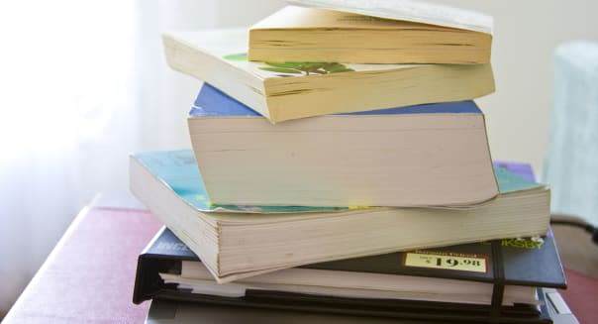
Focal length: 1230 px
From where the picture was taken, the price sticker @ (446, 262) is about 67.8 cm away.
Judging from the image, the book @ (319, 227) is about 22.9 cm long.
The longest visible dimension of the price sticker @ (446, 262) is 4.4 cm.
